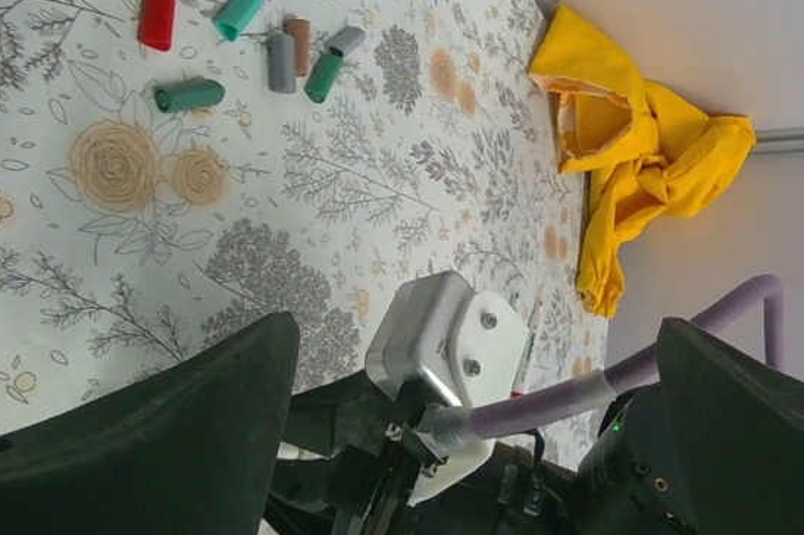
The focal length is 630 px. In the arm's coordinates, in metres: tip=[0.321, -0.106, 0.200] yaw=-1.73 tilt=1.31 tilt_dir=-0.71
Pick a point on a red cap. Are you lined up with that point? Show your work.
Red cap: pixel (155, 30)
Spot straight below the gripper: (28, 317)
Error right in the image ≈ 0.038 m
Error up in the image ≈ 0.126 m
Image right, in the arm's axes = (cos(yaw), sin(yaw)) = (cos(-1.73), sin(-1.73)) = (-0.159, -0.987)
Image up, in the arm's axes = (-sin(yaw), cos(yaw)) = (0.987, -0.159)
Move = error right × image right + error up × image up = 0.038 × (-0.159, -0.987) + 0.126 × (0.987, -0.159) = (0.118, -0.058) m
New position = tip + move = (0.321, -0.106) + (0.118, -0.058) = (0.439, -0.164) m
Length of the move = √(0.118² + (-0.058)²) = 0.131 m
Lined up (within 0.02 m)? 0.131 ≥ 0.02, so no
